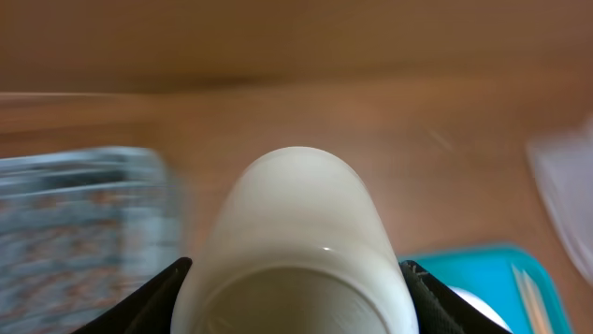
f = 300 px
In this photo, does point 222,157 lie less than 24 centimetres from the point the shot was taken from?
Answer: no
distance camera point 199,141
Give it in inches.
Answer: 17.1 inches
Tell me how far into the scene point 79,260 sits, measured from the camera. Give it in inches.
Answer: 14.3 inches
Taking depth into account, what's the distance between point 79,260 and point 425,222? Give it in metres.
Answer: 0.437 metres
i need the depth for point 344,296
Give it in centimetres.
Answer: 6.5 centimetres
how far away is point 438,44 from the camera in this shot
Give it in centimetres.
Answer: 45.0 centimetres
